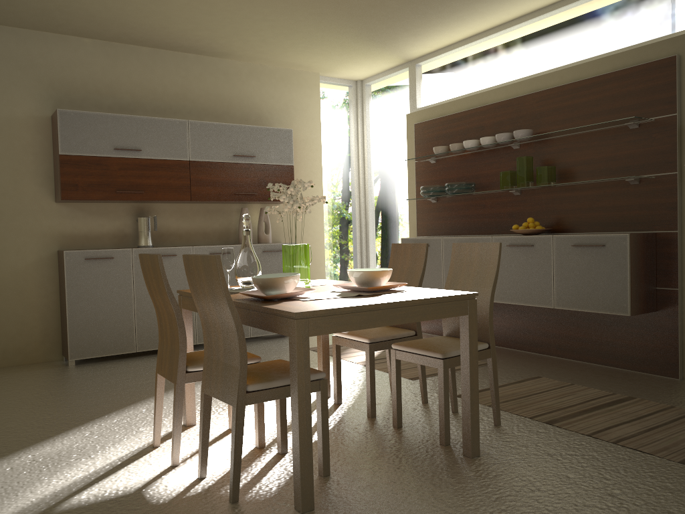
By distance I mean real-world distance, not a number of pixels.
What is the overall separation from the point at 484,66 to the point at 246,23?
2285 millimetres

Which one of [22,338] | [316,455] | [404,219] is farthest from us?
[404,219]

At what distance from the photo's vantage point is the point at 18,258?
5.27 meters

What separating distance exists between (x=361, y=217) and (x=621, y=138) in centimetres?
353

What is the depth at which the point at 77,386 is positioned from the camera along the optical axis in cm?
448

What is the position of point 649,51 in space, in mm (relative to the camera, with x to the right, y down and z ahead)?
(2216, -1478, 4277)

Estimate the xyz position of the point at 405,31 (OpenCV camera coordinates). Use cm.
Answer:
(60, -214, 562)

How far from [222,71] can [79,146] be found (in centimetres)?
180

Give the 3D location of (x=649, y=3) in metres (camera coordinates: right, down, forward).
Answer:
(2.27, -1.87, 4.38)

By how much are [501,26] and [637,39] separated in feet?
4.55

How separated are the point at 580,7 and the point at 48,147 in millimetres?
4771

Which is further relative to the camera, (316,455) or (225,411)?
(225,411)

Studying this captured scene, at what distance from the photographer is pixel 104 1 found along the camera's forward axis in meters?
4.73

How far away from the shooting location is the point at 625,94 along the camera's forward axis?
173 inches

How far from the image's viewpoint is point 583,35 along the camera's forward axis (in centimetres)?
484

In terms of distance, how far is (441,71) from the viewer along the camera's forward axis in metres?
6.23

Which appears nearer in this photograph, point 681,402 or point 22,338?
point 681,402

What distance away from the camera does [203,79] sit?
619 centimetres

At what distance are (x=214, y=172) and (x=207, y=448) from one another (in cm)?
371

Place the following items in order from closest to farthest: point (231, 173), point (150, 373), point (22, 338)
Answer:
point (150, 373) < point (22, 338) < point (231, 173)

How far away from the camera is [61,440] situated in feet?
10.7

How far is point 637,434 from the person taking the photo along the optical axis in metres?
3.08

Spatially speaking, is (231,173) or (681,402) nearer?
(681,402)
